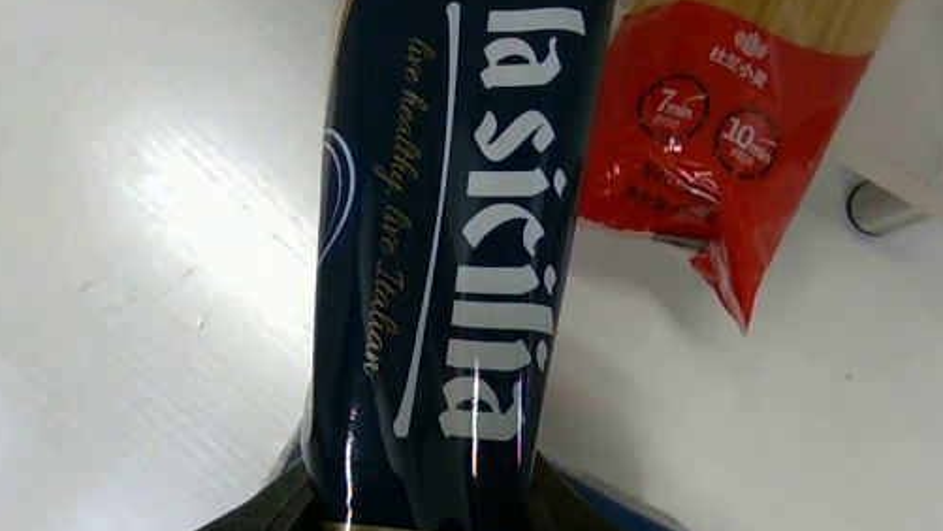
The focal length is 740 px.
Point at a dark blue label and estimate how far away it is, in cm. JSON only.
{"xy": [473, 42], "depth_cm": 10.7}
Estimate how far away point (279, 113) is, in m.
0.317
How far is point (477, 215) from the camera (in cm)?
10.7
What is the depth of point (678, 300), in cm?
32.3
